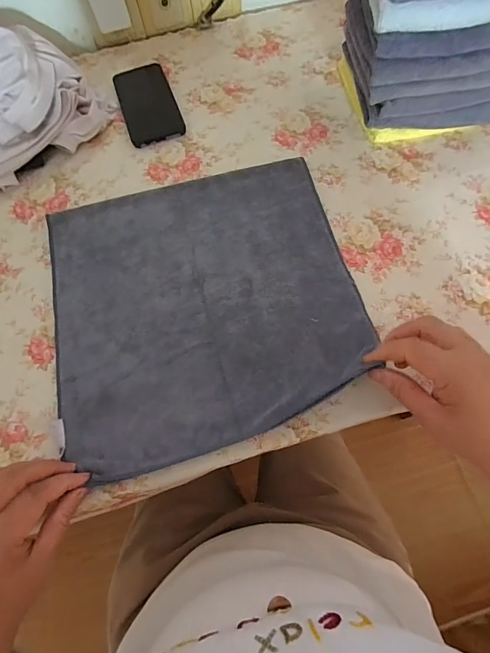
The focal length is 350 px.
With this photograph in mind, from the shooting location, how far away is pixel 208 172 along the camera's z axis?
1.566 ft

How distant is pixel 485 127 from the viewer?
1.568ft

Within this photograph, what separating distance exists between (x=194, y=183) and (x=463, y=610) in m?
1.158

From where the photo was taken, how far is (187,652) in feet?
0.836

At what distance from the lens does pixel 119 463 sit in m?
0.337

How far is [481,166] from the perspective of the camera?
1.502 ft

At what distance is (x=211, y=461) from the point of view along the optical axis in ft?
1.122

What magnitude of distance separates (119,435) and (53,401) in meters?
0.083

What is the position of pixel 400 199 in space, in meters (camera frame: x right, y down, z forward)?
(0.196, -0.160, 0.442)

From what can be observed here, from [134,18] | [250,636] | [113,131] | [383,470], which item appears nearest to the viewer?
[250,636]

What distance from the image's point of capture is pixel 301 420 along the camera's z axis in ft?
1.148

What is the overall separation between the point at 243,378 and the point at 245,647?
0.684 ft

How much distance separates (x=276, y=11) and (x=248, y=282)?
53.5 cm

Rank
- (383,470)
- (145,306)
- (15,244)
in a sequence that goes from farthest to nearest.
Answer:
(383,470), (15,244), (145,306)

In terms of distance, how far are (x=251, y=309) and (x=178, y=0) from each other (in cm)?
55.8

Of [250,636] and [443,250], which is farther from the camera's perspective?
[443,250]

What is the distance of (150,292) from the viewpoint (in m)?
0.405

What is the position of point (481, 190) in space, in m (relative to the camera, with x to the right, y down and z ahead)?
(0.299, -0.172, 0.444)

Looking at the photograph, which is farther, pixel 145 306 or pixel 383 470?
pixel 383 470

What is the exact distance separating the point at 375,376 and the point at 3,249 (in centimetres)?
46.9

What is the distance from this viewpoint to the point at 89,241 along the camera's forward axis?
0.437 metres

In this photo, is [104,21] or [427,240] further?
[104,21]

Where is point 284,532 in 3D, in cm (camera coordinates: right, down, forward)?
(4.8, 25.0, 42.4)
